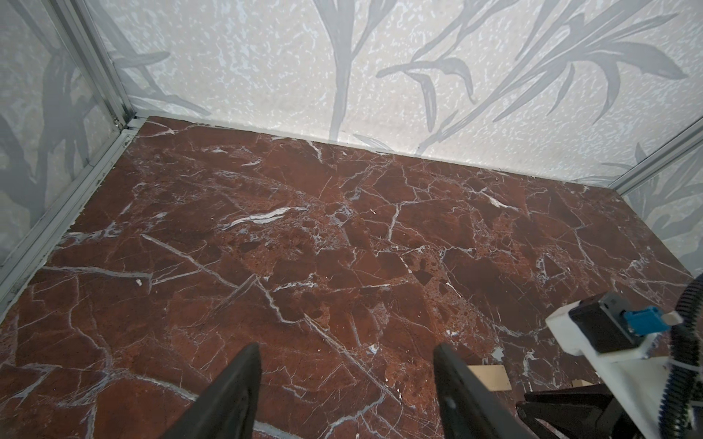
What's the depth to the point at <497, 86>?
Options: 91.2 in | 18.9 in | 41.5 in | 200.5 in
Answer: 18.9 in
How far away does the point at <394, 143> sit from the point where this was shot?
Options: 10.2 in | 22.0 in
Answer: 22.0 in
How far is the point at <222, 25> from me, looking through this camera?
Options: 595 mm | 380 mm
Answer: 380 mm
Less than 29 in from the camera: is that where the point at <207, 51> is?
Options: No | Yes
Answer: Yes
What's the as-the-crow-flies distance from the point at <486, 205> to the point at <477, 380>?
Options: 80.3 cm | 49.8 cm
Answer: 49.8 cm
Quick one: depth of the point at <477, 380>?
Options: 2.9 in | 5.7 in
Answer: 2.9 in
